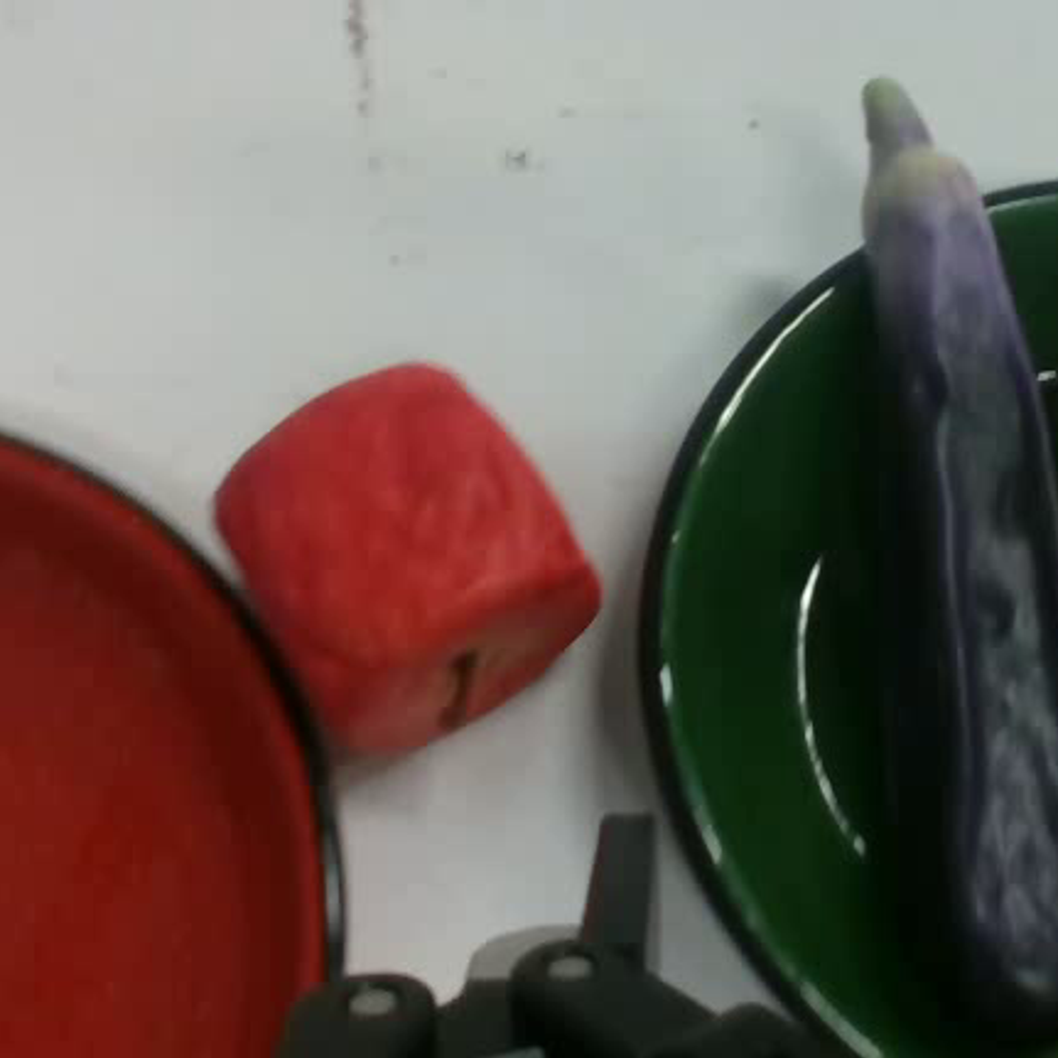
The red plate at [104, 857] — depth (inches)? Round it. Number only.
12
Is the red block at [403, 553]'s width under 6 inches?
Yep
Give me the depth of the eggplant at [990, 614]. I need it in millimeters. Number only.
285
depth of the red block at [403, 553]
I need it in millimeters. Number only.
279
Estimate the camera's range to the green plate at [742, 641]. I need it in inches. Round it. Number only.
12
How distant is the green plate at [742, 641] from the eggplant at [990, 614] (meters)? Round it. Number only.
0.06
